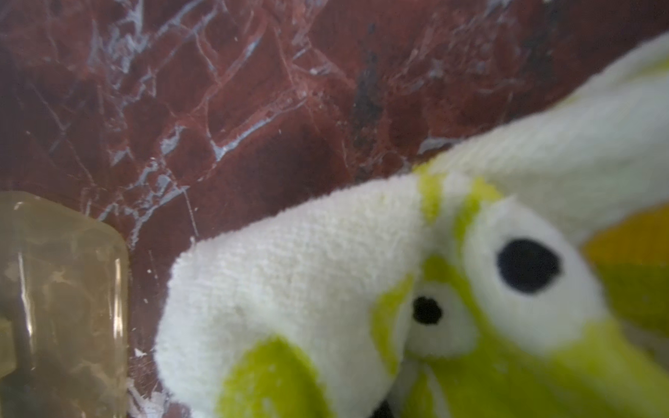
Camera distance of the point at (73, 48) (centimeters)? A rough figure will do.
About 13 centimeters
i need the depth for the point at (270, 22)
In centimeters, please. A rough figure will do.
About 10 centimeters
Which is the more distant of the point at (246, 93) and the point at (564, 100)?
The point at (246, 93)
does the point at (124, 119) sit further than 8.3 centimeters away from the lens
Yes
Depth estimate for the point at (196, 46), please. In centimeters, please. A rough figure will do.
About 11 centimeters
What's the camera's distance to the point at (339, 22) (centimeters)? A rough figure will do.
About 9 centimeters
